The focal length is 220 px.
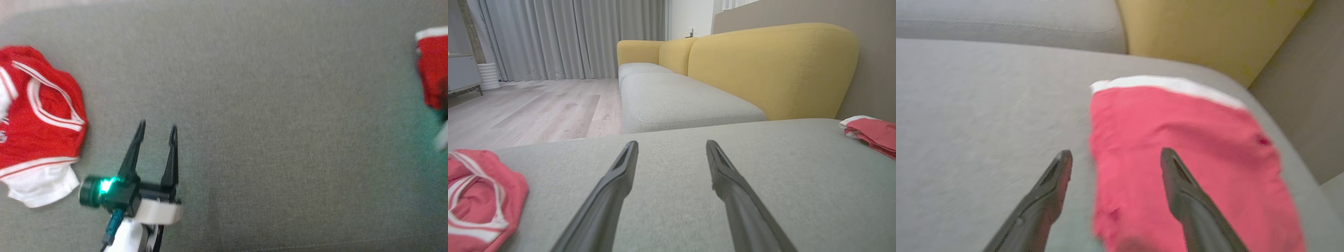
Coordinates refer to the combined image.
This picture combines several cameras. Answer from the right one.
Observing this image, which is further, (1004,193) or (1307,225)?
(1307,225)

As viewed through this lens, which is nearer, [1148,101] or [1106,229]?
[1106,229]

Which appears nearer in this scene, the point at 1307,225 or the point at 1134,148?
the point at 1134,148

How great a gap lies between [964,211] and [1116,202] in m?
0.105

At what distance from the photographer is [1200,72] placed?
39.1 cm

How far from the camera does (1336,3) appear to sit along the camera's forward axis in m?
0.387

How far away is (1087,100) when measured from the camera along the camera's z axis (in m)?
0.246

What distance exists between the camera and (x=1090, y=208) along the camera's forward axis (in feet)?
0.534

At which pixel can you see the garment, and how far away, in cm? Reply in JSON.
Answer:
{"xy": [1218, 165], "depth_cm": 19.6}

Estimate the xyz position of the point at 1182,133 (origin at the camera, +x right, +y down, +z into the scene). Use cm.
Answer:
(5.4, 0.7, 19.2)

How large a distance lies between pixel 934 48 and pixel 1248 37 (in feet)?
1.771

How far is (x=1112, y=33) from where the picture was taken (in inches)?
20.07

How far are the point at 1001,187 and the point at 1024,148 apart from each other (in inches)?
1.50

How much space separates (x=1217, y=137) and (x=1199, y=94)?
56 millimetres

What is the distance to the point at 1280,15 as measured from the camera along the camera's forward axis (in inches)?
17.36

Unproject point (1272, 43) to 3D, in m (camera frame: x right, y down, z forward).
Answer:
(0.333, -0.178, 0.490)

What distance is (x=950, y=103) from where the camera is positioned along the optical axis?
0.658ft

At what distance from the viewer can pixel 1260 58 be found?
0.516 meters
